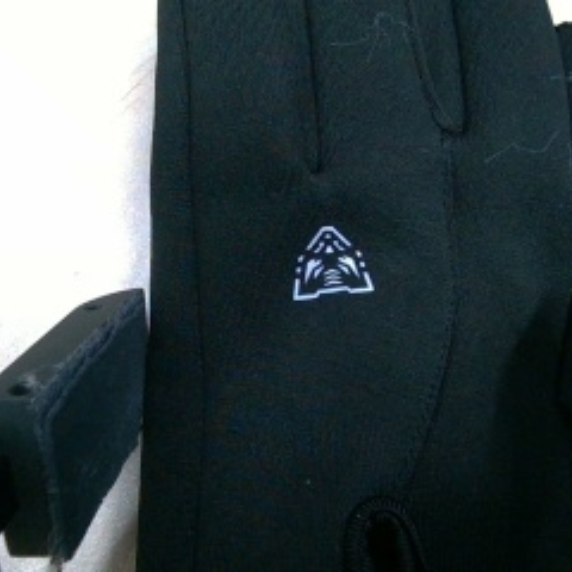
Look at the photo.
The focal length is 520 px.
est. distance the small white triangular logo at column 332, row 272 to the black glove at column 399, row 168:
2.5 centimetres
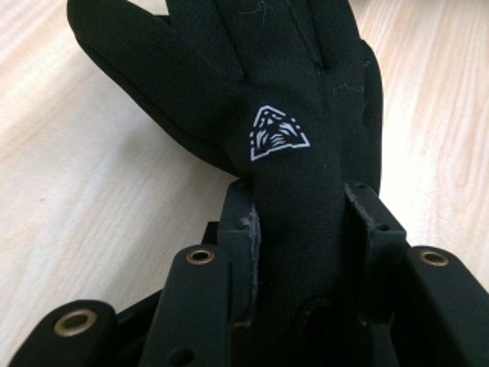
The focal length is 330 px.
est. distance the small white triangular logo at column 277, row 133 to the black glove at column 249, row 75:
2.5 centimetres
